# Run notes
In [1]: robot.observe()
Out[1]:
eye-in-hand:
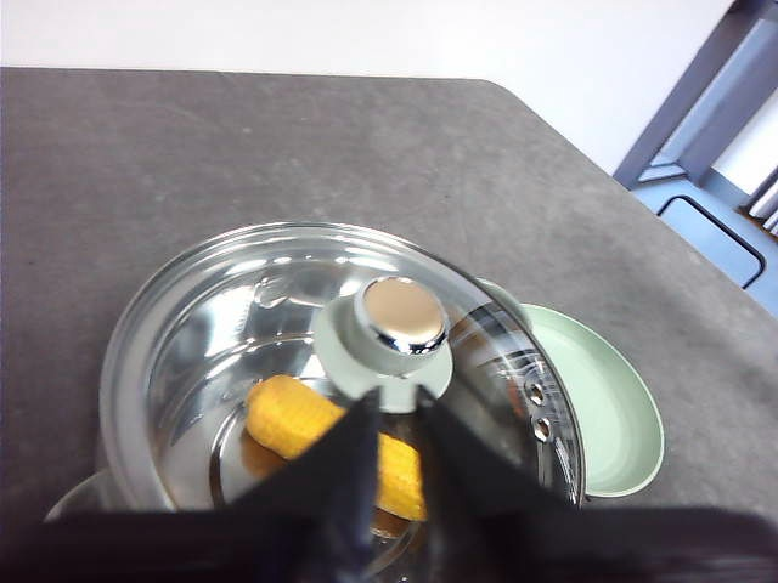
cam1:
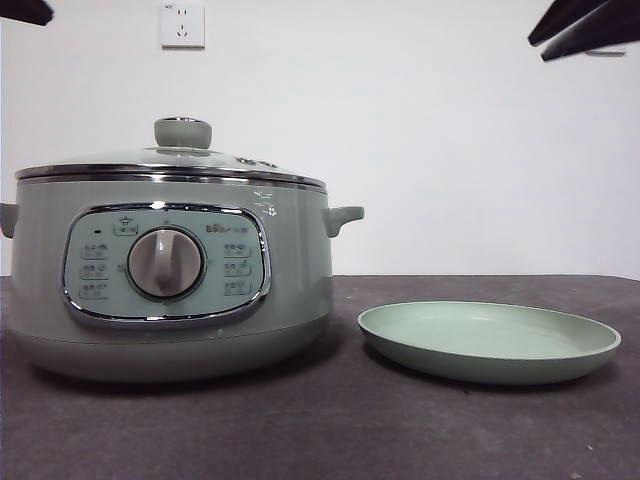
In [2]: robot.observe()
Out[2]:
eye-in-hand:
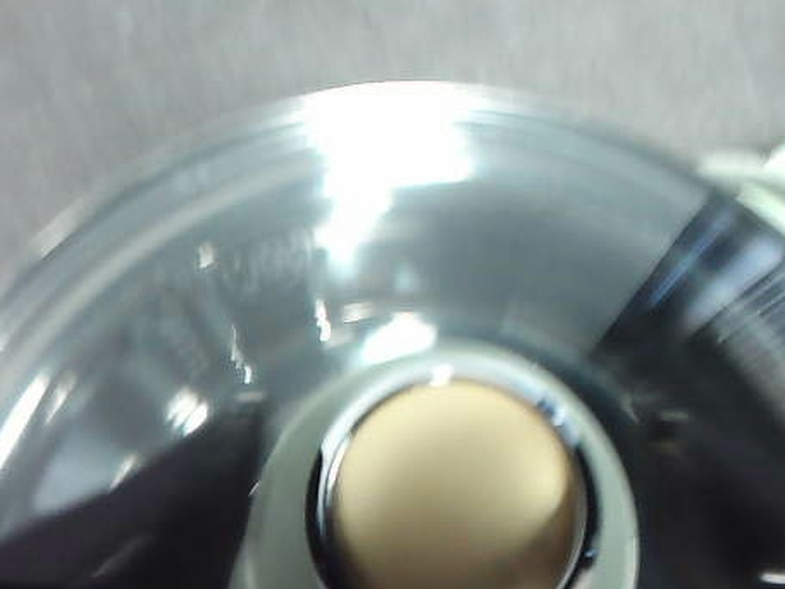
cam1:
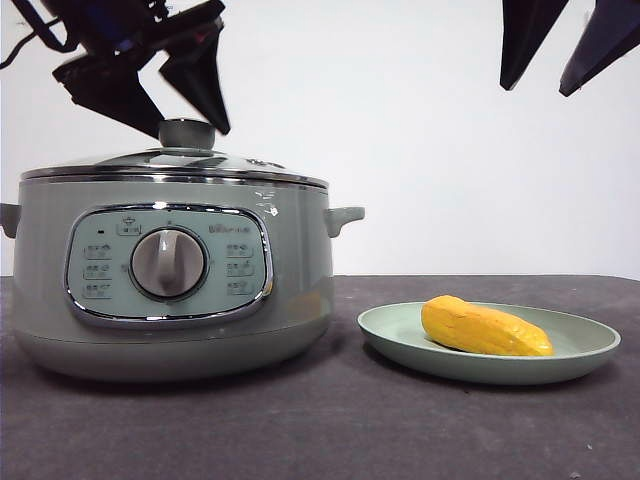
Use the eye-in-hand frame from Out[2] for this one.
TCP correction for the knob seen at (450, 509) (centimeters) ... left: 0.0, down: 0.9
